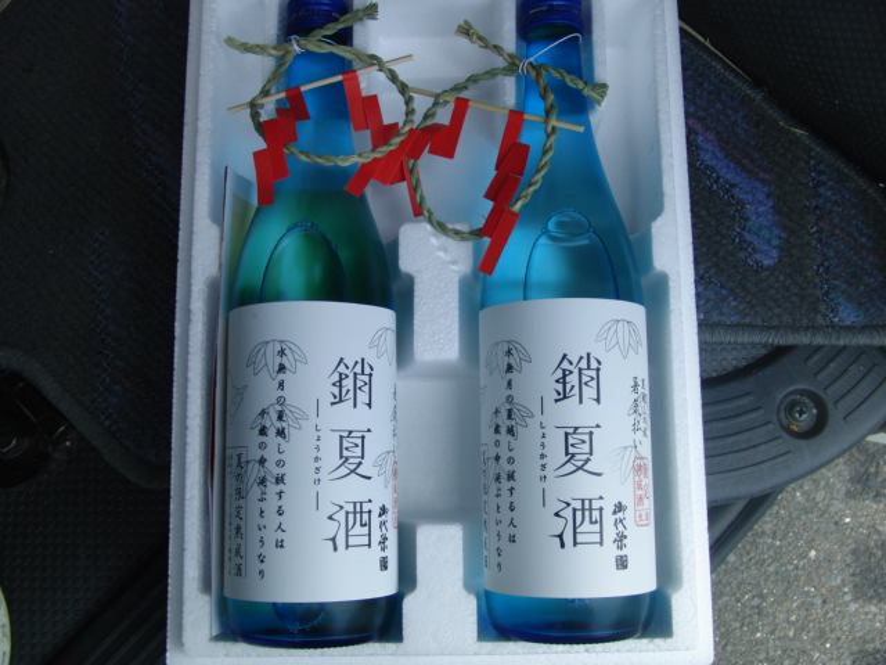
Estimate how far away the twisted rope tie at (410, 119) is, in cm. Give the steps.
Edges: (225, 38), (541, 183)
Physical span ≈ 15.3 cm
Span in pixels = √((541 - 225)² + (183 - 38)²) = 348 px
Focal length ≈ 950 px
Depth = focal length × physical span / span in pixels = 950 × 15.3 / 348 = 41.8 cm
